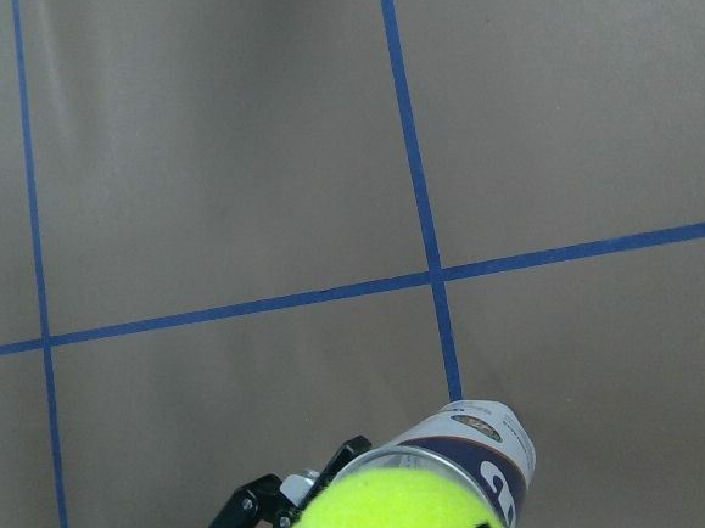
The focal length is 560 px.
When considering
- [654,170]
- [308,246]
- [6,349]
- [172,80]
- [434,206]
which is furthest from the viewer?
[6,349]

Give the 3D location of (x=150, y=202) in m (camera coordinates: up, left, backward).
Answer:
(0.058, 0.191, -0.532)

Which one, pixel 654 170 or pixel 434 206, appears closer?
pixel 654 170

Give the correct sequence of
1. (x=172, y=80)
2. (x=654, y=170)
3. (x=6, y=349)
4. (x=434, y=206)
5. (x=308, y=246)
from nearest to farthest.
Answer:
(x=654, y=170), (x=434, y=206), (x=308, y=246), (x=172, y=80), (x=6, y=349)

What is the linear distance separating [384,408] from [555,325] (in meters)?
0.145

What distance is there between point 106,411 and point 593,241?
0.458 metres

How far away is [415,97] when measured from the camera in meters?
0.449

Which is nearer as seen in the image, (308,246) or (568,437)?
(568,437)

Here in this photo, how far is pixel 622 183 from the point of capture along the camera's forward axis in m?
0.394

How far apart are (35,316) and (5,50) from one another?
0.961ft

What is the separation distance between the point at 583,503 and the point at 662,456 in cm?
6.2

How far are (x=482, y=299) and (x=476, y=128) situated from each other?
0.131 meters

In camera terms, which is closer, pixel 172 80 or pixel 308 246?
pixel 308 246

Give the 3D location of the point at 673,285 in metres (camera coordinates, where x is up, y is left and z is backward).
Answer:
(-0.014, -0.217, -0.380)

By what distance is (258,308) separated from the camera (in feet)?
1.597

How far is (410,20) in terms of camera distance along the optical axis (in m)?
0.454

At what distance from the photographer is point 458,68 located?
43.8 cm

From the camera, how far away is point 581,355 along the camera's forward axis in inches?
15.61

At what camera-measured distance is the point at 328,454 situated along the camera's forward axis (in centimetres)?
45.7

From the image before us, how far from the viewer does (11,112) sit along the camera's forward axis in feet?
1.968

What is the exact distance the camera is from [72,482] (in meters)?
0.546

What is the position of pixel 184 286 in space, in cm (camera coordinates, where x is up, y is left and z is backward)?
(-2.1, 15.4, -51.4)
